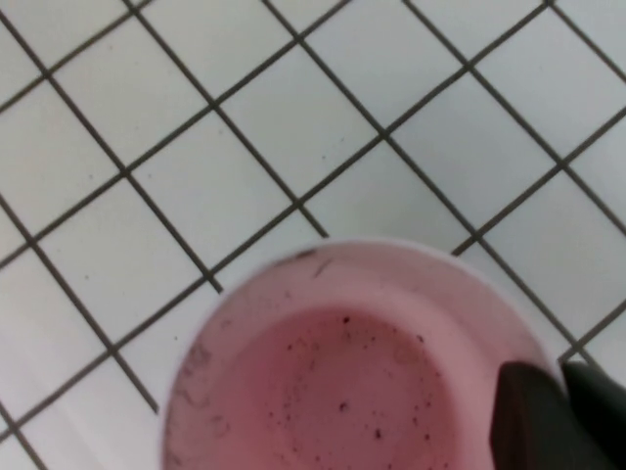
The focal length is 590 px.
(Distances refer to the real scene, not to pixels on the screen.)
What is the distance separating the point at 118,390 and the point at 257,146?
0.095 metres

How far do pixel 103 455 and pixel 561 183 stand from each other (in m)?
0.181

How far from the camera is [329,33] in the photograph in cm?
21.9

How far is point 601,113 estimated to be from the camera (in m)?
0.215

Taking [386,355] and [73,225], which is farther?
[73,225]

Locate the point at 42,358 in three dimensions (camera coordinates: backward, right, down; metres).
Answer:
(-0.198, -0.089, 0.037)

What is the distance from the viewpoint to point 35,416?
7.70 inches

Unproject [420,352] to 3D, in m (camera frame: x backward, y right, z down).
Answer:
(-0.154, 0.028, 0.027)

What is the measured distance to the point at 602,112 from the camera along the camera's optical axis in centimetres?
21.5

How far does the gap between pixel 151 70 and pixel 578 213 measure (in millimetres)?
160

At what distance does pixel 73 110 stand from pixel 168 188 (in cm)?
4.5

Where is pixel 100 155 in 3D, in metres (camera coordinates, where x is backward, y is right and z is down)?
(-0.210, -0.074, -0.032)

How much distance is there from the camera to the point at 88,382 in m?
0.198

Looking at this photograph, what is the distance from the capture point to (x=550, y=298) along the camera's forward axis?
0.204 meters

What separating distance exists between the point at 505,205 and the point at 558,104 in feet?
0.140

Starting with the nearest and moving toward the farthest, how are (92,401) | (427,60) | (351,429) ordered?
(351,429)
(92,401)
(427,60)

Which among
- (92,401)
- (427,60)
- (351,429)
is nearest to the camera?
(351,429)

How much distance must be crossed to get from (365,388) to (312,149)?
0.300 feet

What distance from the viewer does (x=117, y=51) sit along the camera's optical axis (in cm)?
21.7

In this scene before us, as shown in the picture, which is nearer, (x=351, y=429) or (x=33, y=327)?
(x=351, y=429)

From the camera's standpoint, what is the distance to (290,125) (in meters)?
0.213

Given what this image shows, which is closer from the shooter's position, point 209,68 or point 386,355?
point 386,355

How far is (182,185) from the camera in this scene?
20.9 centimetres
